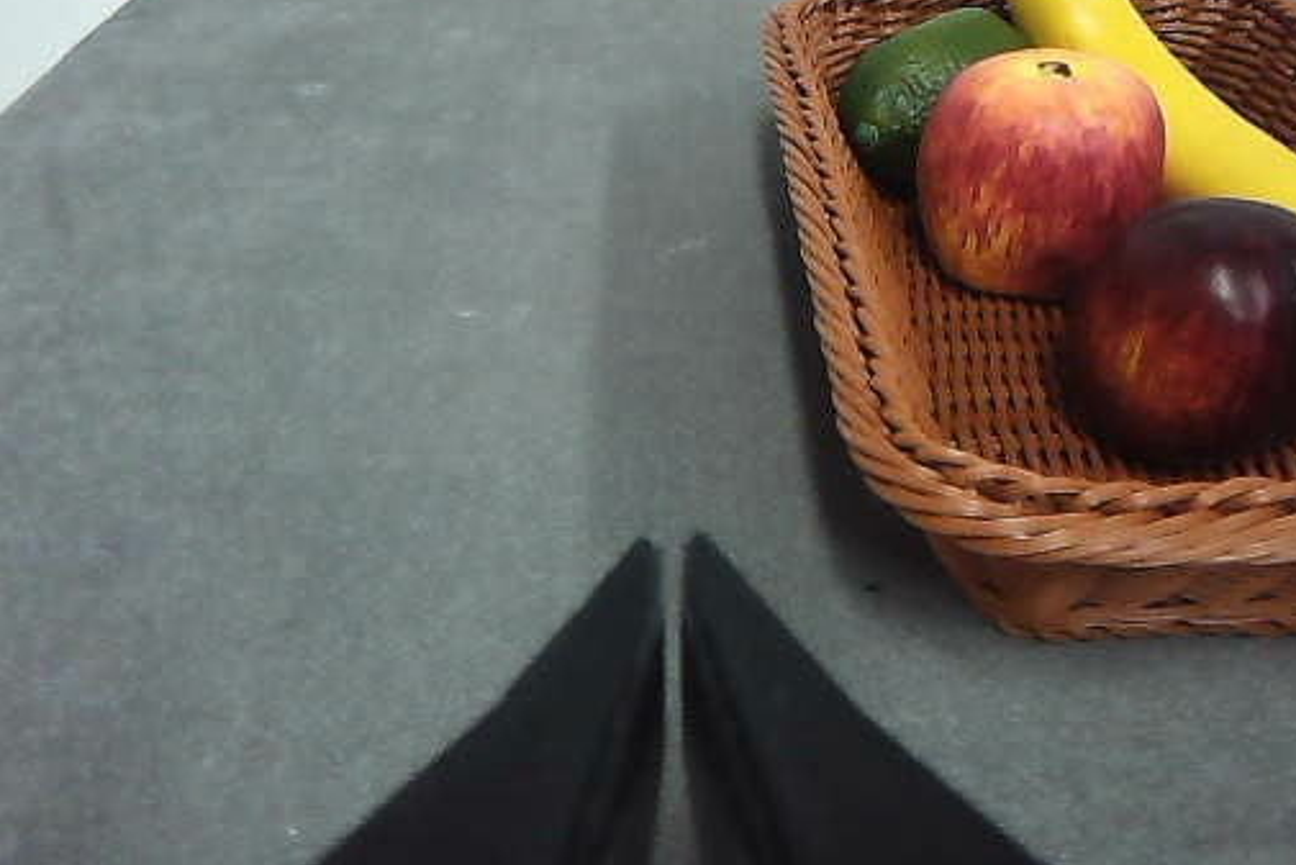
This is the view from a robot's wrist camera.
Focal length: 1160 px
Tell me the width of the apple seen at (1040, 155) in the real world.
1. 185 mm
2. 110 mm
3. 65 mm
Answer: 3
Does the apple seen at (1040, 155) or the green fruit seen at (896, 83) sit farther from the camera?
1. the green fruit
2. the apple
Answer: 1
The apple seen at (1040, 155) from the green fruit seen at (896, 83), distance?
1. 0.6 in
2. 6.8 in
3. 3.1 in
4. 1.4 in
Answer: 3
